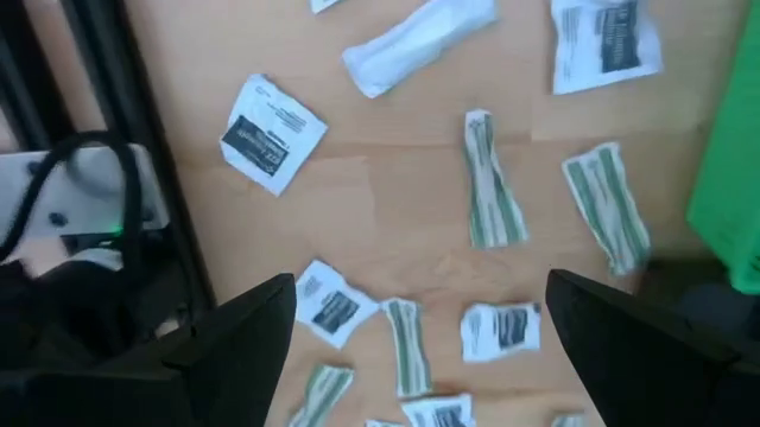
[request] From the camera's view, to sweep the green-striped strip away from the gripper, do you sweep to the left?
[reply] no
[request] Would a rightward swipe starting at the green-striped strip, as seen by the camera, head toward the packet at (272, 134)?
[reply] no
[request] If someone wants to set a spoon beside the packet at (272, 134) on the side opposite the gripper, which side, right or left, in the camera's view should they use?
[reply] left
